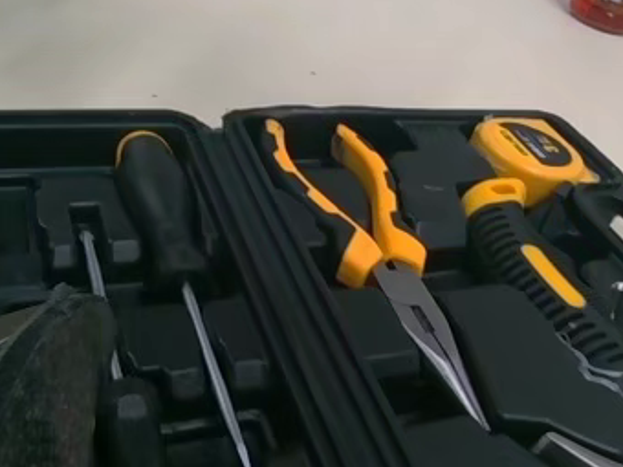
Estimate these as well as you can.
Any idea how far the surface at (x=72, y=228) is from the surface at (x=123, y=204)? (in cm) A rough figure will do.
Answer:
2
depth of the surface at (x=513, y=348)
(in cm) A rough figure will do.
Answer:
23
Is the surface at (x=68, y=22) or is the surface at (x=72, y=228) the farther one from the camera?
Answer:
surface at (x=68, y=22)
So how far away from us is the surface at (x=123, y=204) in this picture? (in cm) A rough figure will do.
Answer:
26
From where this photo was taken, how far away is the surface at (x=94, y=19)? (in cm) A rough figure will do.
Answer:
42
